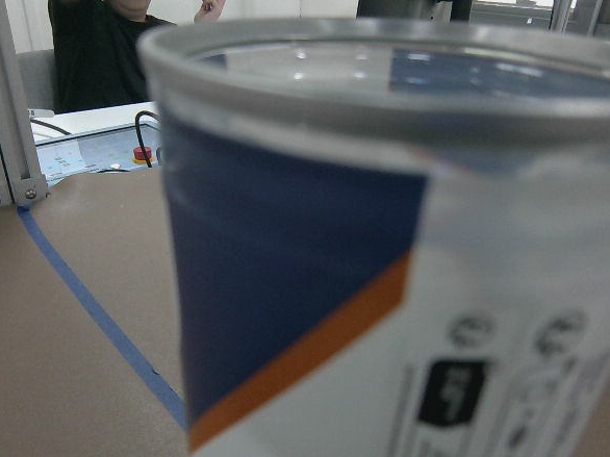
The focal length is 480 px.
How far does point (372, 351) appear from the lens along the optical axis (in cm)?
12.5

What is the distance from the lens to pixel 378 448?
0.432 feet

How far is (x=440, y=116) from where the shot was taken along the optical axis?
4.34 inches

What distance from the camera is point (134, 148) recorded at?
805mm

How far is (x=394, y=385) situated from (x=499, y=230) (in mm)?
51

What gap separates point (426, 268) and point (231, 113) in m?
0.064

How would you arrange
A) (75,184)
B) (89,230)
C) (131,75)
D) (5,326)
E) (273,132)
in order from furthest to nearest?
(131,75) > (75,184) > (89,230) > (5,326) > (273,132)

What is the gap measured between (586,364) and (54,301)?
33.5cm

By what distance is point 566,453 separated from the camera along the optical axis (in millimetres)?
251

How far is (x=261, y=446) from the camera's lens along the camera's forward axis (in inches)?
5.74

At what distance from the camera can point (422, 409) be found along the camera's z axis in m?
0.130

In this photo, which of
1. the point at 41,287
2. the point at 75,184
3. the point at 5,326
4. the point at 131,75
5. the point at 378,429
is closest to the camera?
the point at 378,429

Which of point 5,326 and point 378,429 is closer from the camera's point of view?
point 378,429

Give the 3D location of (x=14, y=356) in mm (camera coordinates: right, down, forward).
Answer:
(-183, 81, 298)

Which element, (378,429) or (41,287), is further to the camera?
(41,287)

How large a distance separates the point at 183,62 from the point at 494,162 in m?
0.086

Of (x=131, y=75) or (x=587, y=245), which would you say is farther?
(x=131, y=75)

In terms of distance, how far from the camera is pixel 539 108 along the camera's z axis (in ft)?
0.411

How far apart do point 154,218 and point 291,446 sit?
1.215ft

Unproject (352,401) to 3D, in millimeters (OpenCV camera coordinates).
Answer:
(13, 46, 128)

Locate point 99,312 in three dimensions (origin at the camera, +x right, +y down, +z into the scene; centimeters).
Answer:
(-14.7, 6.0, 34.1)

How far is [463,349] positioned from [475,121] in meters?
0.059

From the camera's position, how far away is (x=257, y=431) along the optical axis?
146 millimetres
